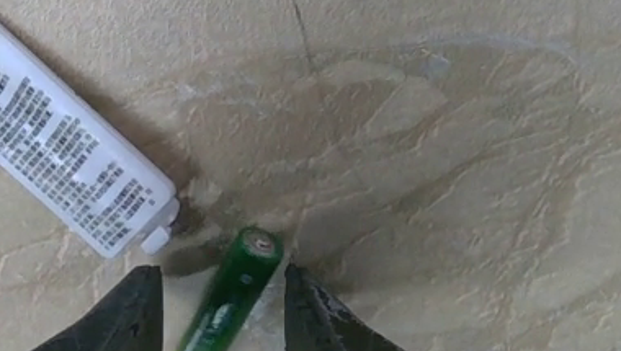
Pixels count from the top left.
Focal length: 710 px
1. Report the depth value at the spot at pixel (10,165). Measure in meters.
Depth: 0.138 m.
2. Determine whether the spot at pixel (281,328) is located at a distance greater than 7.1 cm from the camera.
Yes.
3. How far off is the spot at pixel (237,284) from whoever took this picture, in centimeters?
About 14.5 cm.
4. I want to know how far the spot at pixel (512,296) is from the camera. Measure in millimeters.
Estimated at 152 mm.
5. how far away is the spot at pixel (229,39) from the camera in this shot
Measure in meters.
It's 0.129 m away.
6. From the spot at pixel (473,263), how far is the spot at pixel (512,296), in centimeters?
About 1.2 cm apart.
